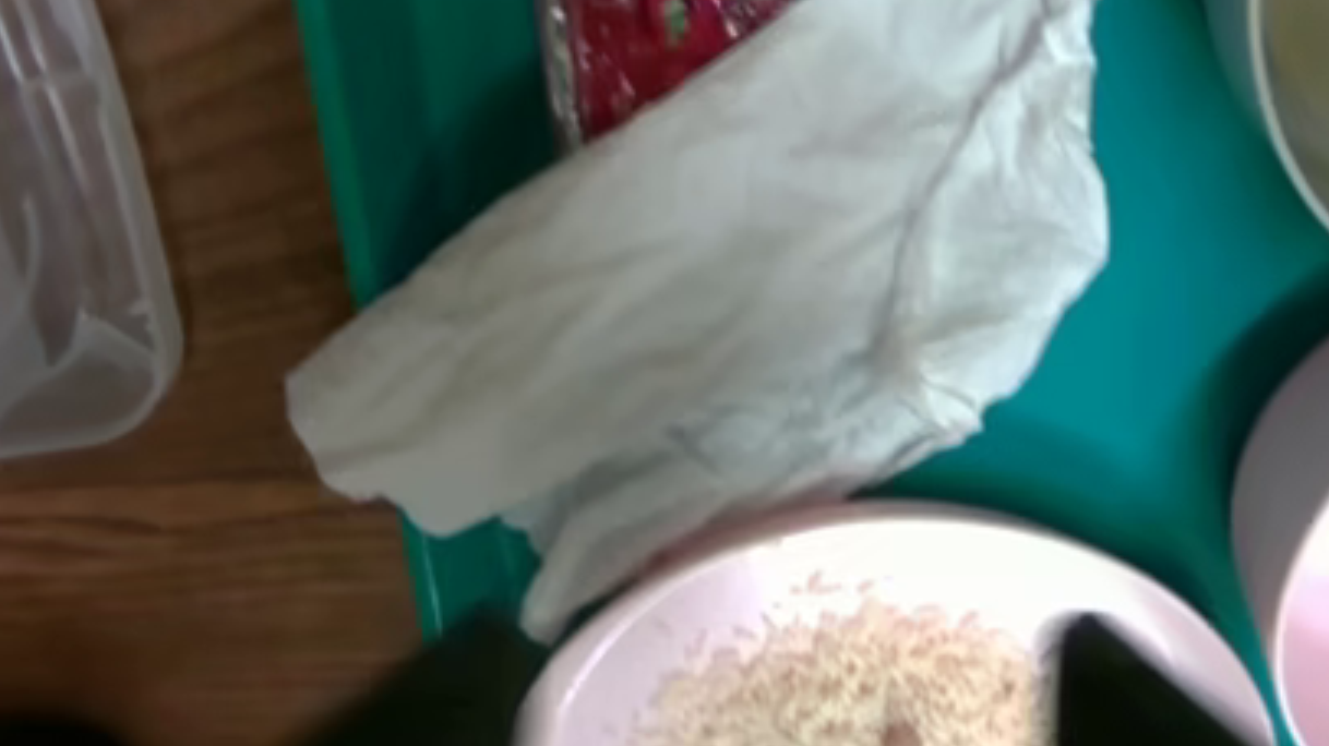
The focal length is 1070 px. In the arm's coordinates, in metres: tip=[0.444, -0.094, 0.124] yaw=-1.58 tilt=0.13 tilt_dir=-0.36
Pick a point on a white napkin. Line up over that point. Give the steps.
White napkin: pixel (734, 319)
Going straight down, the gripper lands at: (762, 273)
Offset right in the picture ≈ -0.005 m
Offset up in the picture ≈ -0.009 m
Picture right, in the arm's axes = (cos(yaw), sin(yaw)) = (cos(-1.58), sin(-1.58)) = (-0.009, -1.000)
Picture up, in the arm's axes = (-sin(yaw), cos(yaw)) = (1.000, -0.009)
Move = offset right × picture right + offset up × picture up = -0.005 × (-0.009, -1.000) + (-0.009) × (1.000, -0.009) = (-0.009, 0.005) m
Target = tip + move = (0.444, -0.094) + (-0.009, 0.005) = (0.435, -0.089) m
Distance to move = √((-0.009)² + 0.005²) = 0.010 m
Lined up already (within 0.02 m)? 0.010 < 0.02, so yes
